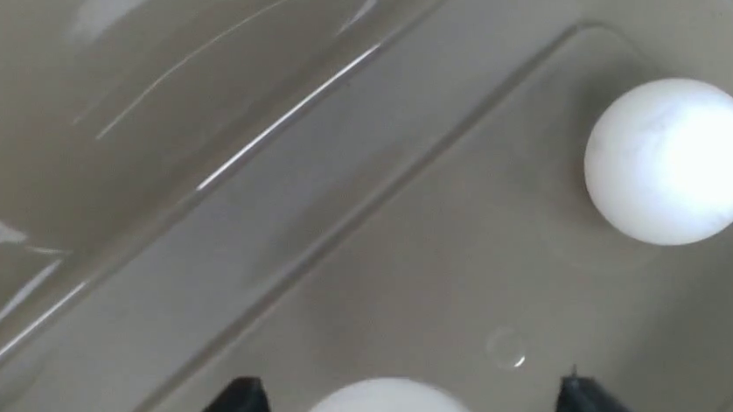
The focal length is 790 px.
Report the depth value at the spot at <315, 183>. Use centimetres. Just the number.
19.9
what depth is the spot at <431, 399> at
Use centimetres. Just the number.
18.6
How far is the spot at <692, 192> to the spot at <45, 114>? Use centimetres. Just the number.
13.5
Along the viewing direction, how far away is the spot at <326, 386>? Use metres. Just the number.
0.185
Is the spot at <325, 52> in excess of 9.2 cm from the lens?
yes
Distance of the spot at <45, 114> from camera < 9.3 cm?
no
